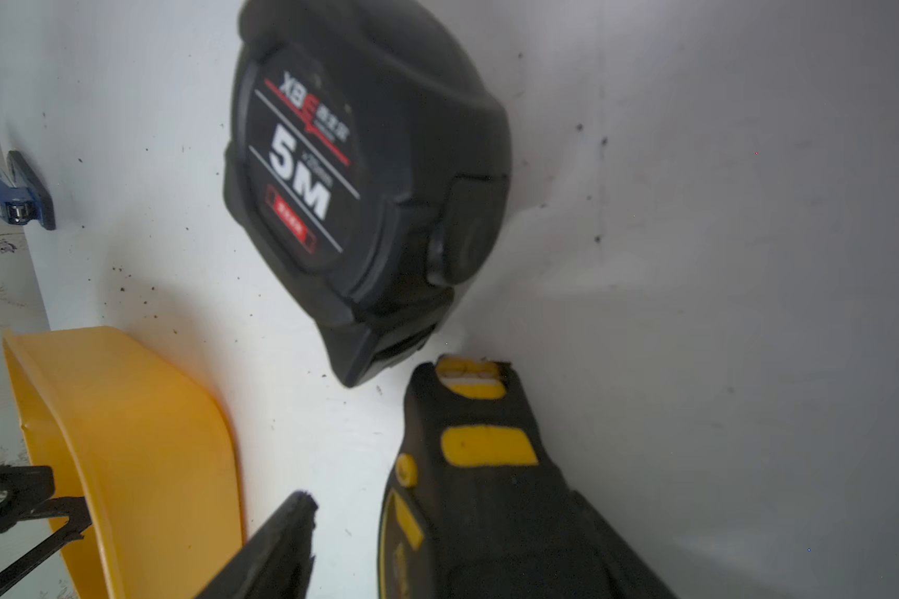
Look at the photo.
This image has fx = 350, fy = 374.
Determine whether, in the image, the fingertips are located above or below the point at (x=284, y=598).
The fingertips appear above the point at (x=284, y=598) in the image.
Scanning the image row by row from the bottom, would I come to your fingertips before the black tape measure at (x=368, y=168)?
Yes.
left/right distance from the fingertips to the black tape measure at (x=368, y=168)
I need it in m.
From here, 0.010 metres left.
